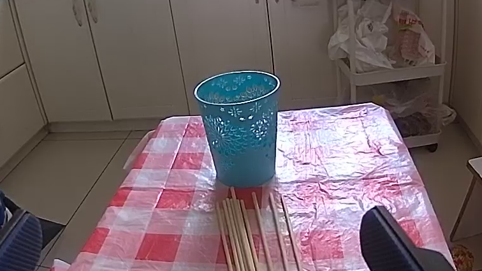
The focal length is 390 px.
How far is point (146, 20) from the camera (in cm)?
155.1
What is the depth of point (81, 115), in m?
1.82
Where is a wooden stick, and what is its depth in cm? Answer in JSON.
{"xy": [281, 196], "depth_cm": 59.1}
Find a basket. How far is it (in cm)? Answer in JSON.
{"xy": [242, 122], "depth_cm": 57.1}
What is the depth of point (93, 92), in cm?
175.1
